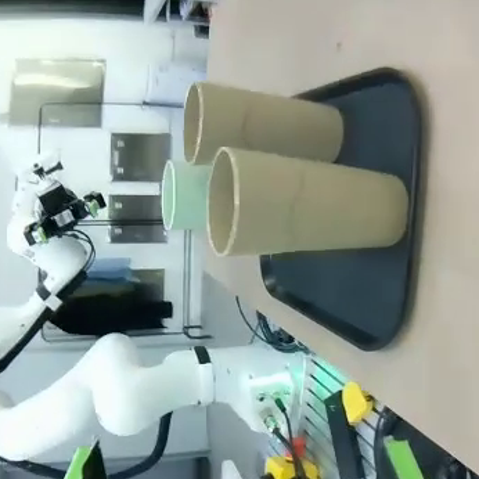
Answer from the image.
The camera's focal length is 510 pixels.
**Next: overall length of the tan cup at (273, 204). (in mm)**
171 mm

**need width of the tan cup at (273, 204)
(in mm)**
70 mm

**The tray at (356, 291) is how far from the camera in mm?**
495 mm

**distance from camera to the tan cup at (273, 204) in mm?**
360 mm

